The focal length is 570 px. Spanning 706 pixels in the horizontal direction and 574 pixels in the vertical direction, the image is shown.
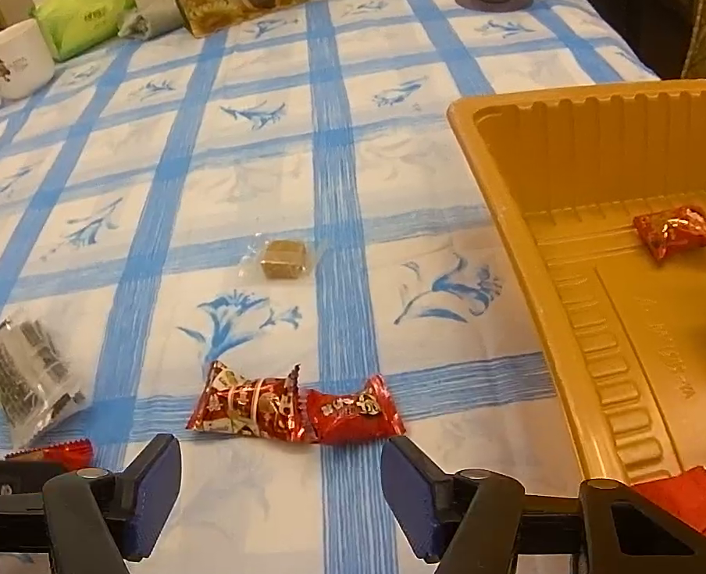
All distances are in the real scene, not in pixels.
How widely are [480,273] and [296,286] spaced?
98 millimetres

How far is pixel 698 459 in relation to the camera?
210 millimetres

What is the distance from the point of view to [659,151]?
0.31m

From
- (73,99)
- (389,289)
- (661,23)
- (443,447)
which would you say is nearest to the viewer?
(443,447)

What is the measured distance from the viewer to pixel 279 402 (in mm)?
247

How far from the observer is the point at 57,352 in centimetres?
28.6

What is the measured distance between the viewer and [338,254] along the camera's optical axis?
1.075 ft

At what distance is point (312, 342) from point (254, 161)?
17.9 cm

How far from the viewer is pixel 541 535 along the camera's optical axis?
0.271 ft

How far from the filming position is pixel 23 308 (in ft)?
1.10

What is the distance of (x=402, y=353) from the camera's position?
0.896 ft

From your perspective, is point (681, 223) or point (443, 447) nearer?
point (443, 447)

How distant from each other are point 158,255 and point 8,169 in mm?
270

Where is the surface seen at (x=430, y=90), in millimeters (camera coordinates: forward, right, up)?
(448, 65, 156)

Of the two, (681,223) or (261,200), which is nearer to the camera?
(681,223)

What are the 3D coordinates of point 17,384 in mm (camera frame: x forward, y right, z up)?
(264, -172, -50)

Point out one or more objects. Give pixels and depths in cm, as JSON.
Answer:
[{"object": "orange tray", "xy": [579, 268], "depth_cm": 29.4}]

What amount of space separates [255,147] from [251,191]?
0.06 metres
